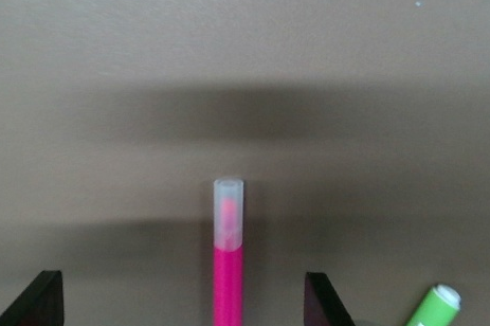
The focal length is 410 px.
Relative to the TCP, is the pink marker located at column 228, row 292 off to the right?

Yes.

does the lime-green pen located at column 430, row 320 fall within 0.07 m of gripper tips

No.

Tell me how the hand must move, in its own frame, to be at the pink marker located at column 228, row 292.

0.020 m right, 0.033 m down, 0.056 m forward.

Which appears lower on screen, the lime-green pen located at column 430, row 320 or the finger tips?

The lime-green pen located at column 430, row 320.

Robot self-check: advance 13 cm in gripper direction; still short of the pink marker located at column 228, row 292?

No.

